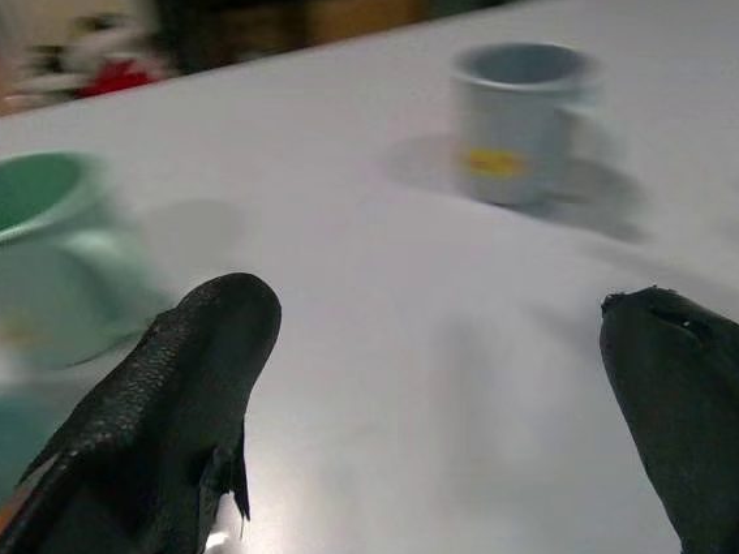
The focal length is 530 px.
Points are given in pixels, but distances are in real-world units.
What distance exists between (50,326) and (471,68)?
0.25 metres

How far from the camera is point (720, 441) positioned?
6.8 centimetres

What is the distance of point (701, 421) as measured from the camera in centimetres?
7.1

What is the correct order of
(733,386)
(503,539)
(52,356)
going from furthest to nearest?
(52,356) > (503,539) > (733,386)

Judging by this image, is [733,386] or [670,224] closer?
[733,386]

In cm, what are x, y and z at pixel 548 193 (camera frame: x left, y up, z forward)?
(-11.1, 5.2, 32.5)

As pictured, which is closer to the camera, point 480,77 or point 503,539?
point 503,539

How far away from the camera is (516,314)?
0.25 metres

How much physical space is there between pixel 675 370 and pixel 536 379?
0.15m

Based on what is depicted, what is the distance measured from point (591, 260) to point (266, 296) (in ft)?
0.74

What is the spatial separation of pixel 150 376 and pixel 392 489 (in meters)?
0.15

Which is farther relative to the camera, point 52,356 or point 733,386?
point 52,356

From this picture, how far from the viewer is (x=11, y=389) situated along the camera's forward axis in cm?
23.5

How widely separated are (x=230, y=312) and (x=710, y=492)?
0.236ft

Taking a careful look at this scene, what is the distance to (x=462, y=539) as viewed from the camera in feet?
0.57

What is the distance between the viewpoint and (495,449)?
7.84 inches

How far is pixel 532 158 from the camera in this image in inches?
11.87

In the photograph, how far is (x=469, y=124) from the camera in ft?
1.00

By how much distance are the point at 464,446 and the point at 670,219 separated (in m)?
0.19

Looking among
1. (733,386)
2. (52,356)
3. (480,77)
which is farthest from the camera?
(480,77)

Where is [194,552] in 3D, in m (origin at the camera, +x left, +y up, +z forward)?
(0.023, -0.037, 0.073)

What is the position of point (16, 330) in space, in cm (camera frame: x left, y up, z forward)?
(14.2, -2.2, 22.1)

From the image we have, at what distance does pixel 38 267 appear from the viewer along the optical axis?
0.679 feet
